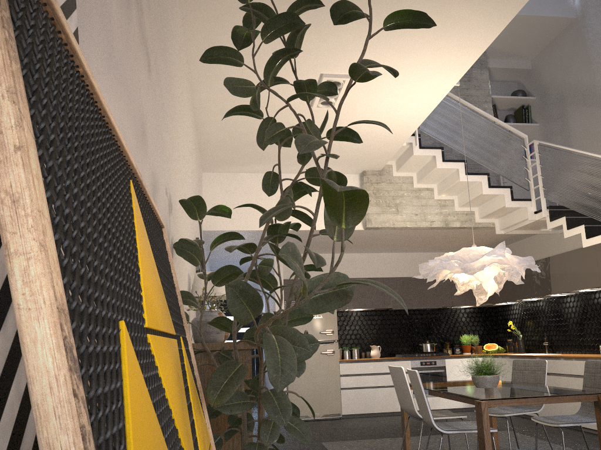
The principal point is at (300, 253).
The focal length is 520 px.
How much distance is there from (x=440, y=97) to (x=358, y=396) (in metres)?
4.88

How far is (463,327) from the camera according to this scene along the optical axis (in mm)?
9264

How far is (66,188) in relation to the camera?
1.85 feet

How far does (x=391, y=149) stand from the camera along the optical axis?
6567 mm

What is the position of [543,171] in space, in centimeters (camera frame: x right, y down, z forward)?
(300, -101, 640)

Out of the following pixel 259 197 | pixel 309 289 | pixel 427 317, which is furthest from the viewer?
pixel 427 317

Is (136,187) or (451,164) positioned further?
(451,164)

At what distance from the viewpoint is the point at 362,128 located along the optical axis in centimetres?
591

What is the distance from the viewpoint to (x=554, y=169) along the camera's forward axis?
20.3 feet

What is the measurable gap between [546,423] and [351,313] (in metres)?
4.93

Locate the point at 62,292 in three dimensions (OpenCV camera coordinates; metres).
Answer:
(-0.18, 0.03, 0.39)

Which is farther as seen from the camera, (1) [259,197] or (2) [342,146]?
(1) [259,197]

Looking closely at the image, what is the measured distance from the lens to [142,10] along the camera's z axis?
1.90 metres

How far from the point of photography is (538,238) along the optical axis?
811 cm

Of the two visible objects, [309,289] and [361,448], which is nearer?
[309,289]

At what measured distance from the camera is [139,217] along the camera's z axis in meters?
1.16

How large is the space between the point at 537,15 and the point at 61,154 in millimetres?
8073

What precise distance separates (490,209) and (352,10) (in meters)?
5.64

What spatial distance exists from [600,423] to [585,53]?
5329mm

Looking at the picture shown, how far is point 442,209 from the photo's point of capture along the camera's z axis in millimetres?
7388

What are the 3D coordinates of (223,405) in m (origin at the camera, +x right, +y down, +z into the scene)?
(-0.27, 0.53, 1.82)

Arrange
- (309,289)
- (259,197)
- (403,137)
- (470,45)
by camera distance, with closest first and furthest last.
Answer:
(309,289), (470,45), (403,137), (259,197)

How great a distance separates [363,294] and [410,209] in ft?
6.60
